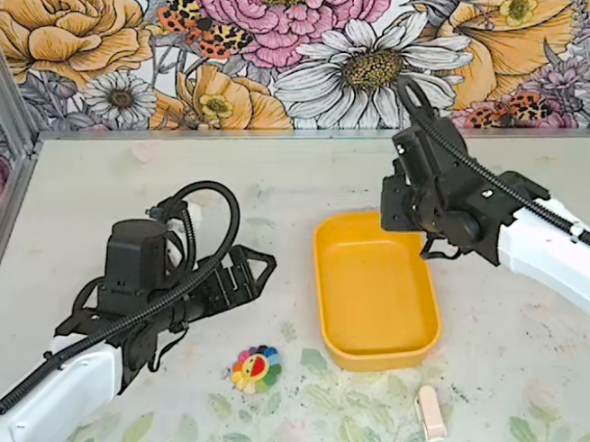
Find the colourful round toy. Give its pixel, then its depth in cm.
(256, 370), 93.1 cm
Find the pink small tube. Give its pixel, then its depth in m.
(431, 412), 0.881 m
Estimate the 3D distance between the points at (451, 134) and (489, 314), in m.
0.417
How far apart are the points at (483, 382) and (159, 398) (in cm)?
44.0
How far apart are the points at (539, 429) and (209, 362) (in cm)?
45.2
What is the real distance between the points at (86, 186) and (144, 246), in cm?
54.2
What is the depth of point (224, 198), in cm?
72.7
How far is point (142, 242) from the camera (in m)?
0.674
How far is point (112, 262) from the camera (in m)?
0.677
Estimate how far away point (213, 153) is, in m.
1.229
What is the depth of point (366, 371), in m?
0.956
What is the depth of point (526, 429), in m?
0.897
